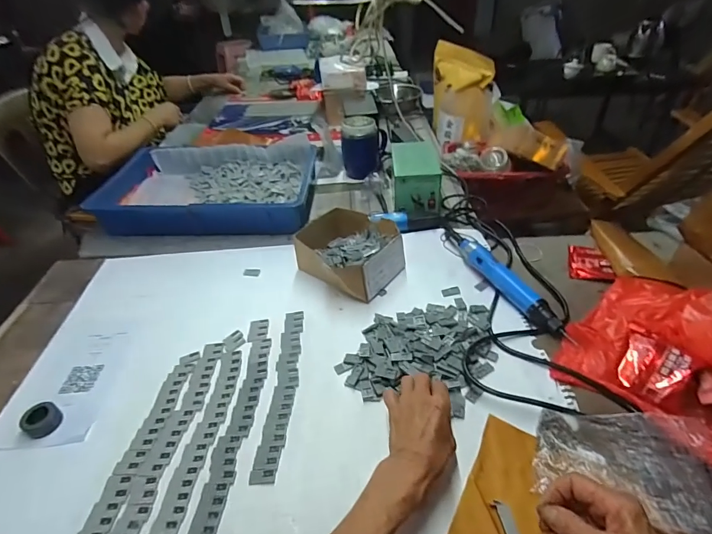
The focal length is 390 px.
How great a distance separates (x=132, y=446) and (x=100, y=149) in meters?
1.021

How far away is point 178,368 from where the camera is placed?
0.553 metres

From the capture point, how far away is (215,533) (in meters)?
0.389

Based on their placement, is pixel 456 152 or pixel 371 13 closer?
pixel 371 13

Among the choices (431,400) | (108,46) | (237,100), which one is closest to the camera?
(431,400)

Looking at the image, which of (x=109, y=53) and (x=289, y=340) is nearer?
(x=289, y=340)

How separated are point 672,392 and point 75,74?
5.029 feet

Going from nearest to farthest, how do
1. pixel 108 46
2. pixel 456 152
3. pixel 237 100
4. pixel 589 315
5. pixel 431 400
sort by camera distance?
pixel 431 400 < pixel 589 315 < pixel 456 152 < pixel 108 46 < pixel 237 100

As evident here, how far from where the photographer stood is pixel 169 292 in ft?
2.217

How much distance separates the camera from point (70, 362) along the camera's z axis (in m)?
0.568

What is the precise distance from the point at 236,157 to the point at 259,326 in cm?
57.2

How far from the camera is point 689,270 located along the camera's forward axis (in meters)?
0.610

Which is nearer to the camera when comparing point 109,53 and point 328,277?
point 328,277

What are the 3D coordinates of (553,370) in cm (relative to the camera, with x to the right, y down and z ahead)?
(26.1, 13.6, 51.9)

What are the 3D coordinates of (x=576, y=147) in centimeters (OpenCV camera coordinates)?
(65.6, -35.4, 117.4)

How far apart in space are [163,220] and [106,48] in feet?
2.818

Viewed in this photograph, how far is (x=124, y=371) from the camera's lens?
1.840ft

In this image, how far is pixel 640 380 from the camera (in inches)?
18.48

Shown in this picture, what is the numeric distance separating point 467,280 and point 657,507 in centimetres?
37.6

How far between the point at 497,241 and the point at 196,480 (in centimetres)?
62.3

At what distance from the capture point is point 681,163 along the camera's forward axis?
1165 mm

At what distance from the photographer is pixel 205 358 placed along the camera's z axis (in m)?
0.563

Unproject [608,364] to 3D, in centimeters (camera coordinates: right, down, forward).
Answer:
(32.6, 12.6, 50.9)
